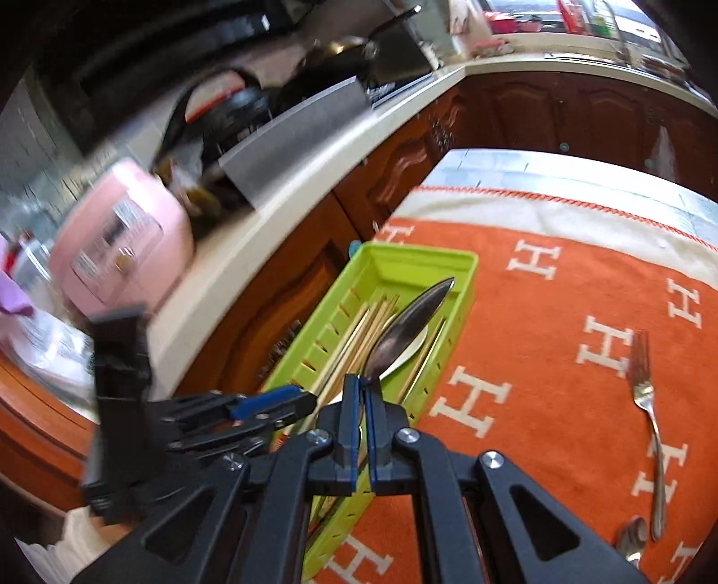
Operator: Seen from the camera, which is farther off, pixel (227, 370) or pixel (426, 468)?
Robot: Pixel (227, 370)
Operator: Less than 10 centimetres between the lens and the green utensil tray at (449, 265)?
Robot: No
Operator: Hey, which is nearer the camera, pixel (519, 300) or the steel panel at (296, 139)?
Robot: Pixel (519, 300)
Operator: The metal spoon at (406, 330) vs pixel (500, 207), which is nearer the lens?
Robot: The metal spoon at (406, 330)
